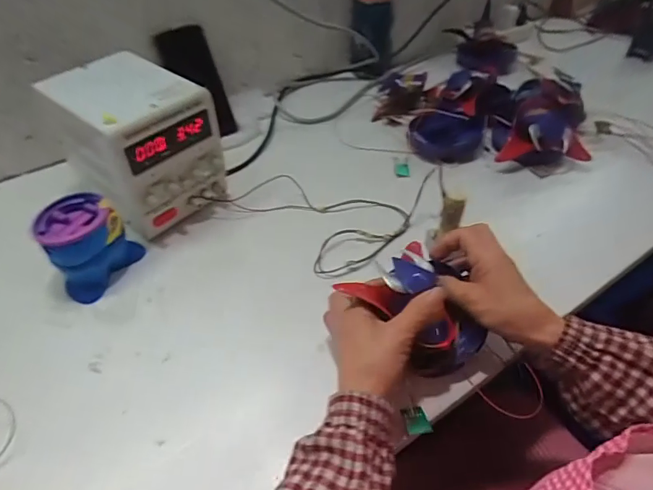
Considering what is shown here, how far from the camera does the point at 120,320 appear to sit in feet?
1.631

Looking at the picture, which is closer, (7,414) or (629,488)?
(629,488)

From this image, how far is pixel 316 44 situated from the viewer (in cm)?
75.2

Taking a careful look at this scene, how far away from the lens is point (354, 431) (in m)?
0.328

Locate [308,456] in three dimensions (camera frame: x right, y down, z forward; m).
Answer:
(-0.013, 0.152, 0.332)

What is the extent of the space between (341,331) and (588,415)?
225 millimetres

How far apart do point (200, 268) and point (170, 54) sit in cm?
33.9

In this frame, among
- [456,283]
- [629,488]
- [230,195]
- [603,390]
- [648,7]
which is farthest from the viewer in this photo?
[648,7]

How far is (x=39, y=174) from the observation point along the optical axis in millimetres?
647

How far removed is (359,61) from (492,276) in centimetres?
55.2

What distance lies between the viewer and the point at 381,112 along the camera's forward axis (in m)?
0.764

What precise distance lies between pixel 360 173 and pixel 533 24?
63.4 centimetres

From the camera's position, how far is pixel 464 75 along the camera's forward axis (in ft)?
2.346

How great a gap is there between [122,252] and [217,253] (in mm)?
105

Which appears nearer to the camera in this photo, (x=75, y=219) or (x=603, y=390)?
(x=603, y=390)

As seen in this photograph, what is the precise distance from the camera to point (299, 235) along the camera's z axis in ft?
1.946

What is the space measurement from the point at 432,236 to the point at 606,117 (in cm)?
41.9

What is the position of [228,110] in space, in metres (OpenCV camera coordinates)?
(-0.151, -0.207, 0.715)

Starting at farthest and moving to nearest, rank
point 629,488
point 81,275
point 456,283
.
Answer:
1. point 81,275
2. point 456,283
3. point 629,488

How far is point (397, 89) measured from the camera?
2.483 ft

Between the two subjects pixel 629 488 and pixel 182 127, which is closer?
pixel 629 488

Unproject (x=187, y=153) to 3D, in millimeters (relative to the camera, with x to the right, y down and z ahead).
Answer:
(-162, -106, 538)

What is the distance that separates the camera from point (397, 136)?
71.7 centimetres
